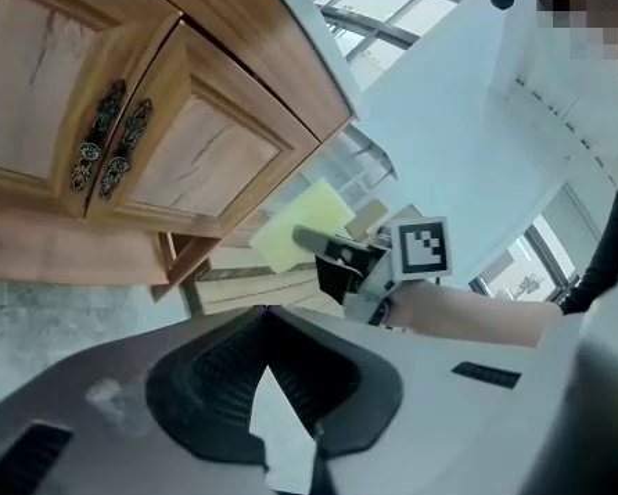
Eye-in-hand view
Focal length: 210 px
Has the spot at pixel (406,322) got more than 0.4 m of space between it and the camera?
No
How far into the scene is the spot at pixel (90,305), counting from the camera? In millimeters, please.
381
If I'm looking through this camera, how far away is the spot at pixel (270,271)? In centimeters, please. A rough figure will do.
100
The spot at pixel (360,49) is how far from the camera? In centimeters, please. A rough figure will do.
257
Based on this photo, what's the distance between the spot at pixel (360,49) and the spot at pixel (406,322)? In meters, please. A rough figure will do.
4.11
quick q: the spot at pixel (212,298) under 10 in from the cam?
No
